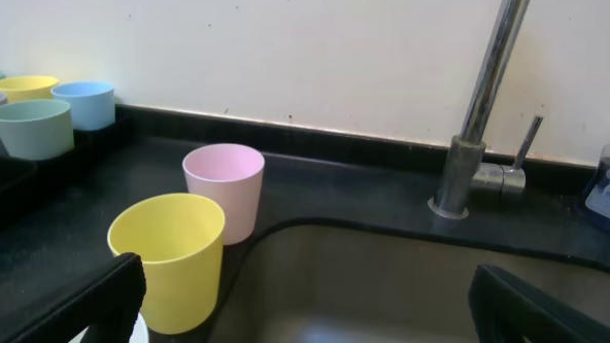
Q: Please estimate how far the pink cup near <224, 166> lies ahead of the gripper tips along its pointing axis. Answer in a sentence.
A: For the fingertips to be even with the pink cup near <224, 166>, the arm must advance 0.235 metres.
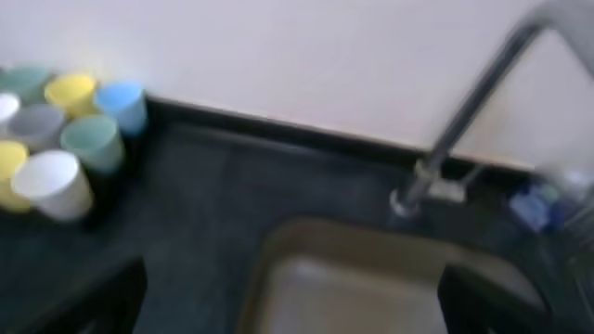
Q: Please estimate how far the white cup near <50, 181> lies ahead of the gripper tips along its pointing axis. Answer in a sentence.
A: For the fingertips to be even with the white cup near <50, 181>, the arm must advance 0.267 metres.
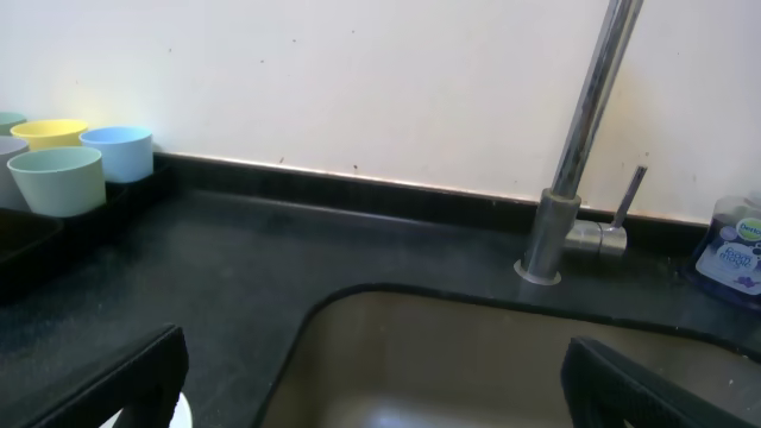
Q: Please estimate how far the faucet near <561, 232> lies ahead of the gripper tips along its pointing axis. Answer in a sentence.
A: For the fingertips to be even with the faucet near <561, 232>, the arm must advance 0.259 metres.
